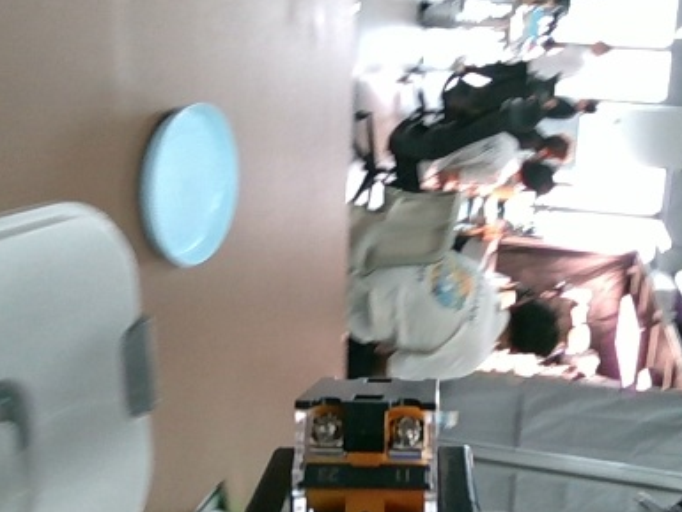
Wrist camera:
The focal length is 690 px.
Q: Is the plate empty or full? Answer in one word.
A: Empty
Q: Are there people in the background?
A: Yes, there are several.
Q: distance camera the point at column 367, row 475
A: That's 13.7 cm.
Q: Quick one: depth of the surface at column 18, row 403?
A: 38.2 cm from the camera.
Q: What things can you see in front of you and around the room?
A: I can see a light blue plate, a white rounded object with a grey tab, an orange and black component with screws, a brown tabletop, chairs and several people.
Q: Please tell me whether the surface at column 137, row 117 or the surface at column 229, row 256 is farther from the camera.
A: The farther one is the surface at column 229, row 256.
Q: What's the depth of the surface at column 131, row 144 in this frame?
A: Close to 69.6 cm.
